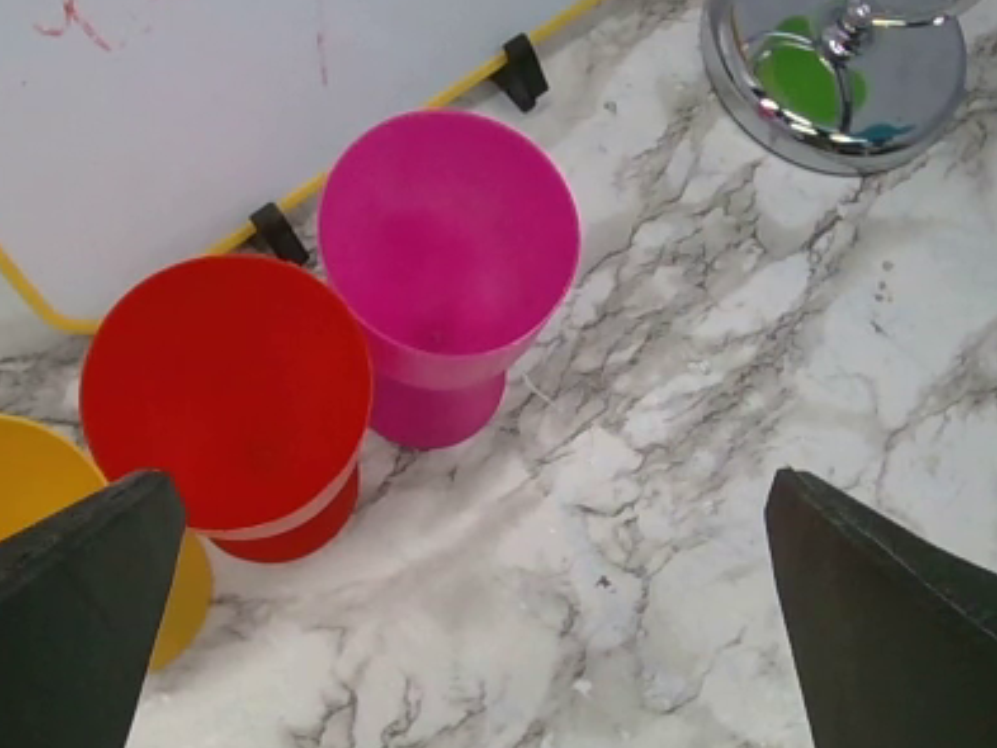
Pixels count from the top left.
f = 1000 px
To separate the red cup at <224, 374> from the magenta cup at <450, 239> by inserting the gripper between them, on which side of the magenta cup at <450, 239> does it enter in the image, right or left? left
If the magenta cup at <450, 239> shifted slightly right in the frame, would the horizontal distance between the magenta cup at <450, 239> and the red cup at <224, 374> shrink? no
If the photo is trimmed a little at a time from the bottom, which of the magenta cup at <450, 239> or the red cup at <224, 374> gets cut off first? the red cup
Which of the magenta cup at <450, 239> or the red cup at <224, 374> would a wiper moving downward from the image's top border reach sooner? the magenta cup
